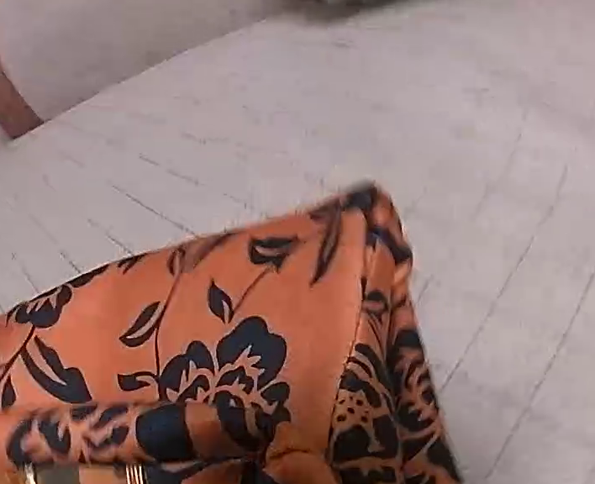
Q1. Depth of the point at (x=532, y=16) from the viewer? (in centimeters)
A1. 36.2 centimeters.

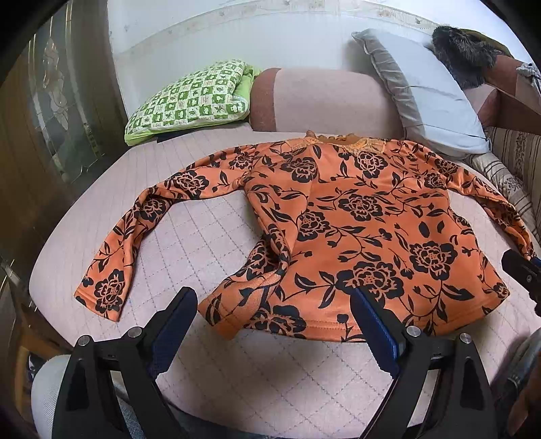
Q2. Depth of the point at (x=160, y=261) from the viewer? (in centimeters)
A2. 30.9 centimeters.

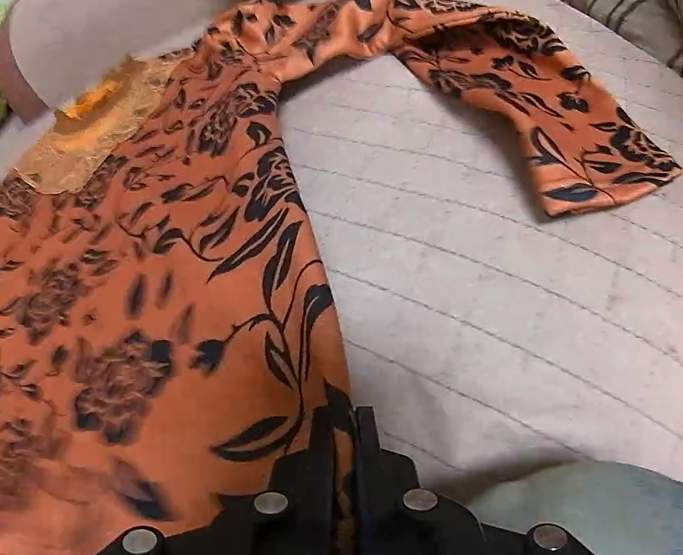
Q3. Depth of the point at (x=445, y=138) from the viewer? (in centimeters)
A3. 26.7 centimeters.

